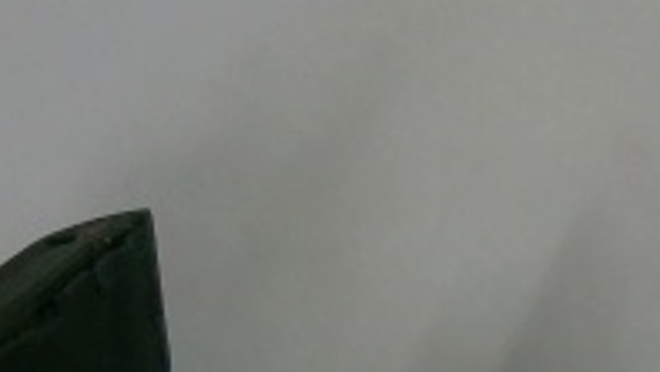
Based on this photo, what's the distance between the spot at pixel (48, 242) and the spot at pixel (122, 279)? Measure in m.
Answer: The 3D distance between the spot at pixel (48, 242) and the spot at pixel (122, 279) comes to 0.011 metres.
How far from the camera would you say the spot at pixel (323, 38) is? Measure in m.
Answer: Relative to the camera, the spot at pixel (323, 38) sits at a depth of 0.199 metres.
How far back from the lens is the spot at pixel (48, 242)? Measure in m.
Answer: The depth of the spot at pixel (48, 242) is 0.087 metres.
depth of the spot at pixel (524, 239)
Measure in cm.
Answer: The distance from the camera to the spot at pixel (524, 239) is 17.3 centimetres.
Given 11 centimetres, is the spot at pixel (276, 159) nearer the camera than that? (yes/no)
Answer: No.
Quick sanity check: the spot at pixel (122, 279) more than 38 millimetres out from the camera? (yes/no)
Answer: Yes.
